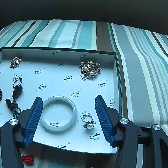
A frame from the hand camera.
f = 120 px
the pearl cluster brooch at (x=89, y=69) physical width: 4.4 cm
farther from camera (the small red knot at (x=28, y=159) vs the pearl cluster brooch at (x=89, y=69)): the pearl cluster brooch
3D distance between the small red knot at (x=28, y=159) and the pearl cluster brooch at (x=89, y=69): 22.1 cm
